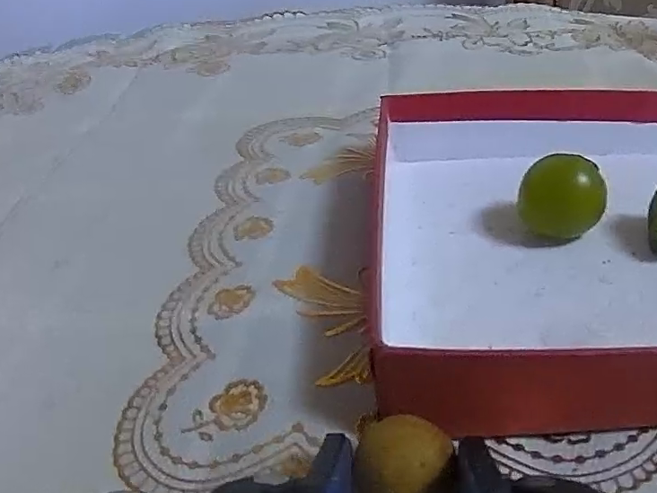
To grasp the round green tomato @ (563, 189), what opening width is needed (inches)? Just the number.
1.4
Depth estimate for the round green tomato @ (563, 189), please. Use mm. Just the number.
245
